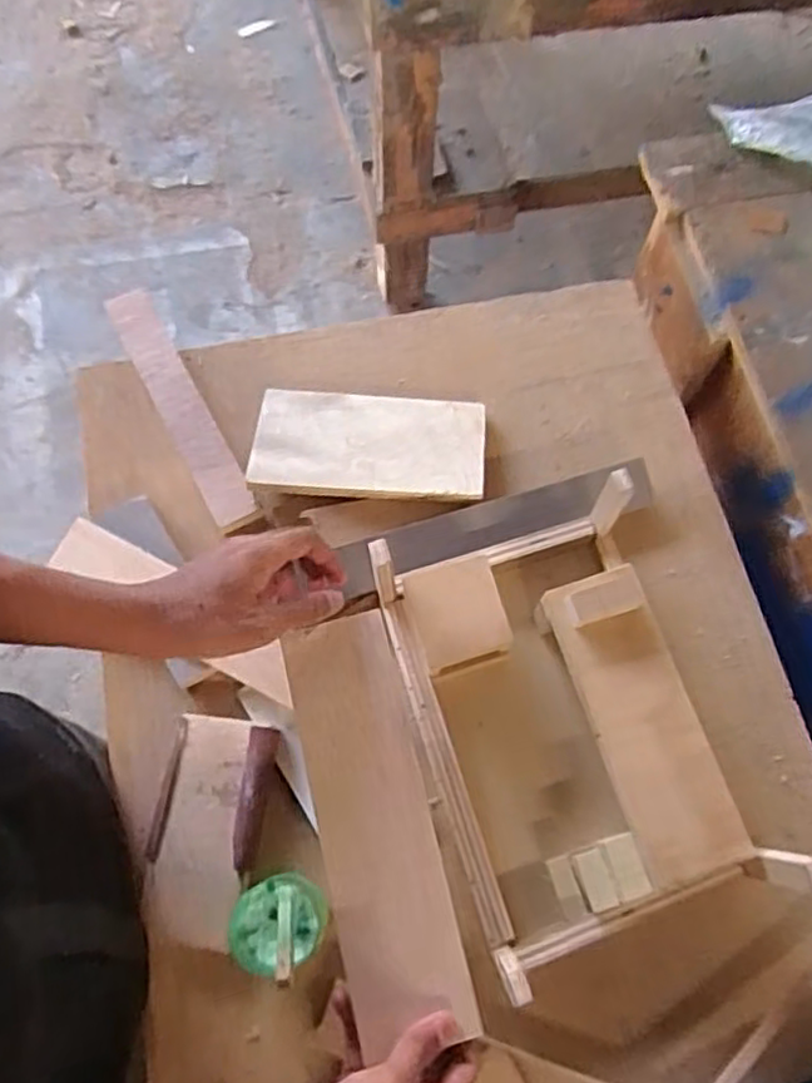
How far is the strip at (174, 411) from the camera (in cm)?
68.1
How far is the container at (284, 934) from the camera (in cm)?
53.7
